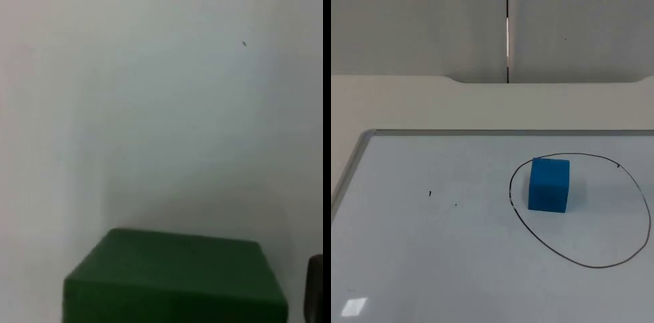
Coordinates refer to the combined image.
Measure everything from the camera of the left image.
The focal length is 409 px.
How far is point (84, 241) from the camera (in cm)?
14.7
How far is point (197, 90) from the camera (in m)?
0.141
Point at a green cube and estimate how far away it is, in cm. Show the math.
Location: (173, 278)
Endpoints: (68, 275), (274, 275)
Apparent size = 274 - 68 = 206 px
Actual size: about 5.3 cm
Distance from the camera = focal length * actual size / apparent size = 409 * 5.3 / 206 = 10.5 cm
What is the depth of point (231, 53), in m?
0.139
